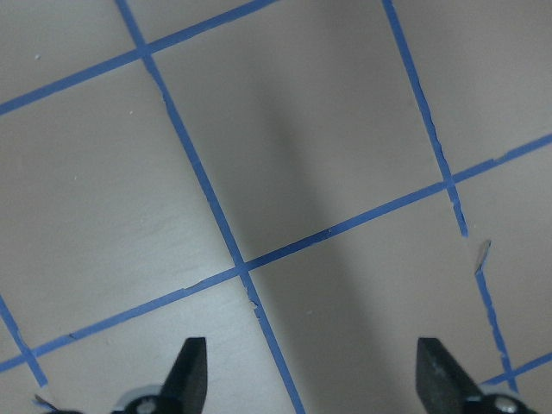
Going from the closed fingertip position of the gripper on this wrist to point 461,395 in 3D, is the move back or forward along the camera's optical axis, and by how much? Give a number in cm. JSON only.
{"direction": "back", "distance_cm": 4.9}

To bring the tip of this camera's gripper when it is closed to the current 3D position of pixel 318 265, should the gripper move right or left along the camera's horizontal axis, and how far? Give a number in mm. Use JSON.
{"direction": "right", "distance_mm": 31}

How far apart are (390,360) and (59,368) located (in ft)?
1.216

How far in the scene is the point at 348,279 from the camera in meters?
0.446

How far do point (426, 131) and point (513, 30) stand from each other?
14.0cm

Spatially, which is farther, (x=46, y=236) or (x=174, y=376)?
(x=46, y=236)

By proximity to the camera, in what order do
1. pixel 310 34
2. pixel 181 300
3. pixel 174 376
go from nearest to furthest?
pixel 174 376 < pixel 310 34 < pixel 181 300

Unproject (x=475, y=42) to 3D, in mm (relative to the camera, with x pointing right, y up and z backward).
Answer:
(207, 173, -422)

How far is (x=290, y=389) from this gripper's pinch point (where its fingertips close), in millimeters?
334

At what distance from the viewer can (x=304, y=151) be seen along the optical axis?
1.392 ft

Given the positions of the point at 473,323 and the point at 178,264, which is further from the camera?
the point at 473,323

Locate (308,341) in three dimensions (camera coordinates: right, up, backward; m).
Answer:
(0.032, -0.153, -0.452)

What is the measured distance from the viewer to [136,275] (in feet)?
1.409

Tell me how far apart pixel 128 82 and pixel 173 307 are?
0.242m

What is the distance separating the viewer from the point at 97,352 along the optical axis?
1.436ft

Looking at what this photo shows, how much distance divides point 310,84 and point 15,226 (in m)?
0.342

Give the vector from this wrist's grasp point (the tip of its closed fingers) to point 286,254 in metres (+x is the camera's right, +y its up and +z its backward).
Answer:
(-0.004, 0.006, -0.277)

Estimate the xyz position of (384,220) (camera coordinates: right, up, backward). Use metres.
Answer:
(0.115, -0.016, -0.440)

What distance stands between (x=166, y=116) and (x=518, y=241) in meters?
0.413

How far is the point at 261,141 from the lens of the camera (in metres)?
0.420

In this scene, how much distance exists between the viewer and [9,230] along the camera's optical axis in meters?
0.414

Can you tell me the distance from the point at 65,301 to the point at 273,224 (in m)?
0.239

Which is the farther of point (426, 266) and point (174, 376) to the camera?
point (426, 266)

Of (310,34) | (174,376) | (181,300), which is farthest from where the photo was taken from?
(181,300)

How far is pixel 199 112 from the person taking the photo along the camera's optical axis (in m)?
0.412

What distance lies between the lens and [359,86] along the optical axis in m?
0.419

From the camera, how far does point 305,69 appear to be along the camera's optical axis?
0.413 meters
